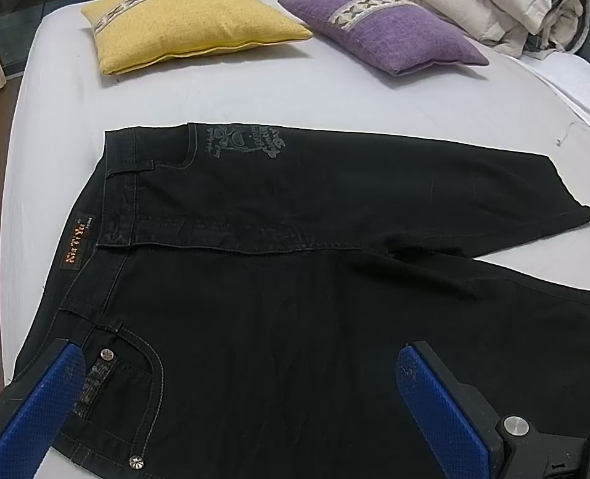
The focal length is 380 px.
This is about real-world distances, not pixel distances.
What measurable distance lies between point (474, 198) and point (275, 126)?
0.291m

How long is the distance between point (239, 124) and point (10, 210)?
1.024 feet

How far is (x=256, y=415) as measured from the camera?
256 millimetres

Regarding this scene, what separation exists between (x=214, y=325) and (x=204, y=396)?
0.204 ft

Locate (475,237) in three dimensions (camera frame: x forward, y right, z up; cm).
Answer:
(43.6, 22.2, 0.3)

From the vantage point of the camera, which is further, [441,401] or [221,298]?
[221,298]

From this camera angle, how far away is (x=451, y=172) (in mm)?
518

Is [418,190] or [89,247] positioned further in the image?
[418,190]

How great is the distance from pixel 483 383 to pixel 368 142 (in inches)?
13.66

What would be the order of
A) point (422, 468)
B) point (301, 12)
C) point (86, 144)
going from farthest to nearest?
point (301, 12) > point (86, 144) > point (422, 468)

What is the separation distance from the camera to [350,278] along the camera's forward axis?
1.199 feet

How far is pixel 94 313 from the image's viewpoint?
28.1 cm

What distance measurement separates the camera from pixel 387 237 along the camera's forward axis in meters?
0.411

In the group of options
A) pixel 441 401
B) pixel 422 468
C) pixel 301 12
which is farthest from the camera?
pixel 301 12

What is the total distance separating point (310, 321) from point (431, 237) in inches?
7.43

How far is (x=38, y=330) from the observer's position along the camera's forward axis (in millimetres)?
257

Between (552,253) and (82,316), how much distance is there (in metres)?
0.563

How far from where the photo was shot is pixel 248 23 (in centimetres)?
66.0

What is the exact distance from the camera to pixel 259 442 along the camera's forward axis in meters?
0.244

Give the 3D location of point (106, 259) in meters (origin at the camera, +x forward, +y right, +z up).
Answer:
(0.316, -0.169, -0.018)

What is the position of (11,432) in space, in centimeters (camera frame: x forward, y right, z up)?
(5.9, -6.0, -4.3)

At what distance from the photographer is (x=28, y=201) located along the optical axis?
0.373 meters
